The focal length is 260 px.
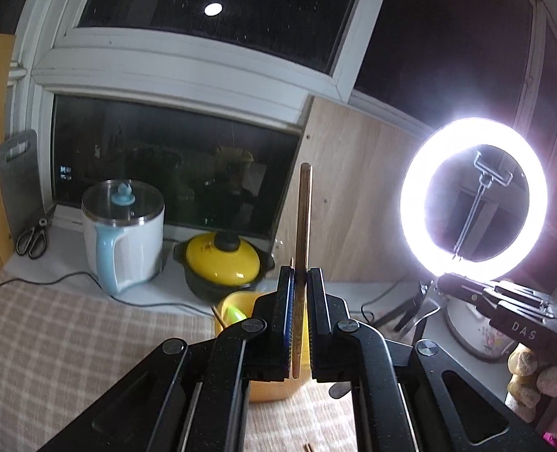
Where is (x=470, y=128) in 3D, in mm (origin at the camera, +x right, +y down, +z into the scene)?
(263, -131, 261)

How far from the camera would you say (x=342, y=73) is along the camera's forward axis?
1.489 ft

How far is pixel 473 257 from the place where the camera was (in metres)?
0.324

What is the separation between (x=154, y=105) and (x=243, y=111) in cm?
19.9

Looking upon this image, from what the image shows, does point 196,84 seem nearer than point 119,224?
No

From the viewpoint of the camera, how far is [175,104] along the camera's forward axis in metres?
0.437

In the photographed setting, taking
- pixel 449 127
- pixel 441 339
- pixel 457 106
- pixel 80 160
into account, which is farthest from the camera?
pixel 457 106

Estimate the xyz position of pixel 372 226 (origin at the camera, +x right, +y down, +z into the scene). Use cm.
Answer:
(23.0, 0.2, 60.3)

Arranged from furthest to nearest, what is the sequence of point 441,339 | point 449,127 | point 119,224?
point 441,339 → point 119,224 → point 449,127

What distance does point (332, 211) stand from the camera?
557 mm

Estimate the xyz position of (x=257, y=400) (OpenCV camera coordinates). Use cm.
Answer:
(-3.5, 25.2, 30.9)

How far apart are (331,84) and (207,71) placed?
9.78 inches

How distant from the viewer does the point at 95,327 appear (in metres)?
0.318

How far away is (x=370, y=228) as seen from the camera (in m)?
0.603

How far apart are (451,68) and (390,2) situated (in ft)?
0.887

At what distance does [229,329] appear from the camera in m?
0.078

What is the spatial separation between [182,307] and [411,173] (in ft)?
1.445

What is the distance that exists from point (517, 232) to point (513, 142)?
0.164 m

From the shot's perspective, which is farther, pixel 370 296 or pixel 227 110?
pixel 370 296

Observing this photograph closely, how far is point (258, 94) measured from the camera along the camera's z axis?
442mm

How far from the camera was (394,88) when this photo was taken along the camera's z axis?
52.5 cm

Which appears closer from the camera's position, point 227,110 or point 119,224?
point 119,224

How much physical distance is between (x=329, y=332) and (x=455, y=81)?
808mm
